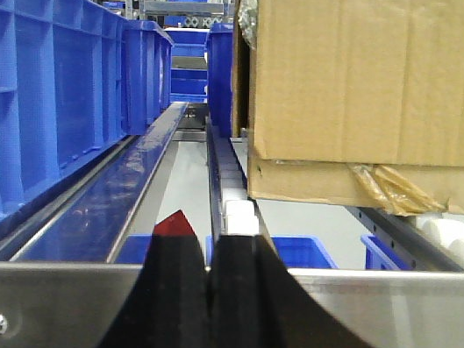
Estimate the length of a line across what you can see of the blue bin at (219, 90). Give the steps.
Actual size ≈ 16.8 cm
Edges: (219, 127), (220, 23)
Size in the image = √((220 − 219)² + (127 − 23)²) = 104 px
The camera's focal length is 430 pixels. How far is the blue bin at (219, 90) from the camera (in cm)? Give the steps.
Depth = focal length × actual size / size in the image = 430 × 16.8 / 104 = 69.5 cm
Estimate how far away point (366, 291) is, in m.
0.20
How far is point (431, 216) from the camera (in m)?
0.35
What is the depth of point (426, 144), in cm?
33.1
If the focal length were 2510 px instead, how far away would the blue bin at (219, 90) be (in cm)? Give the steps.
Depth = focal length × actual size / size in the image = 2510 × 16.8 / 104 = 405.5 cm
